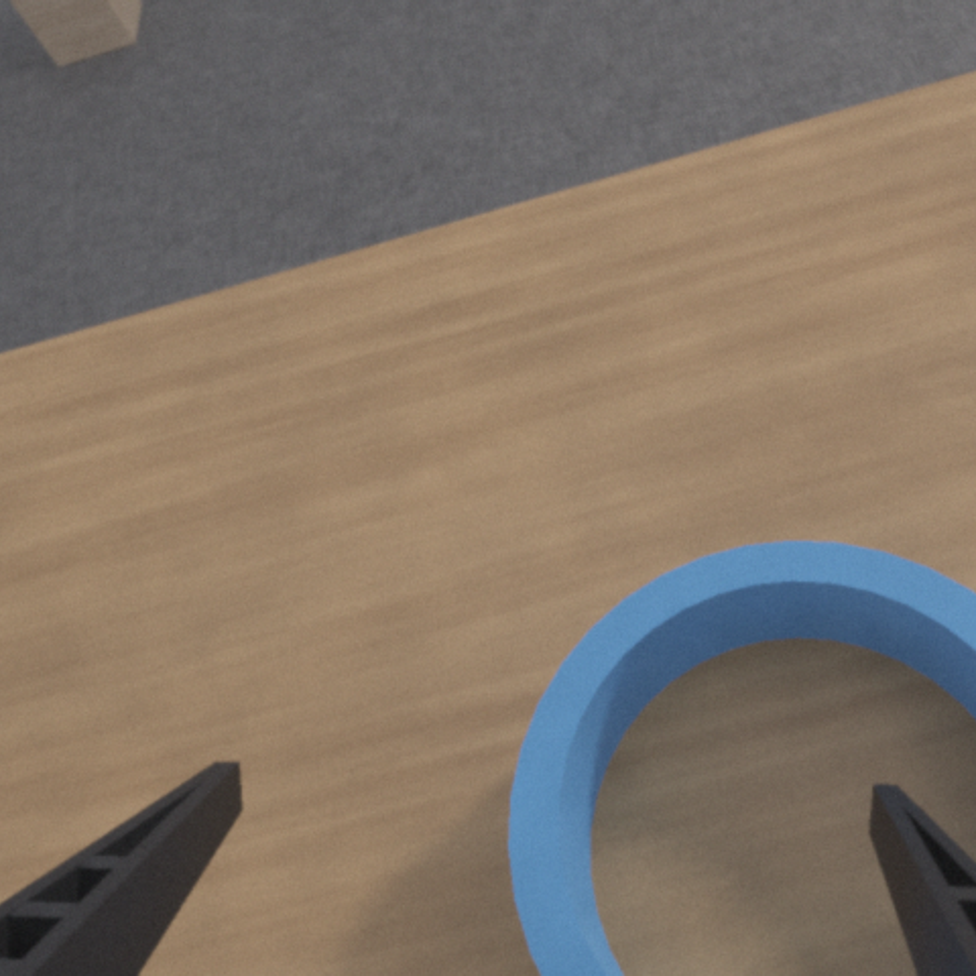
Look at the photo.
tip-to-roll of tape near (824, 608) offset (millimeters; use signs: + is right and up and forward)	46, 13, 43
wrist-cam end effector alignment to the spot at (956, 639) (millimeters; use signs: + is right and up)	64, 14
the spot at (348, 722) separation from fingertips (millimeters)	75
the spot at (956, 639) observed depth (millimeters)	161
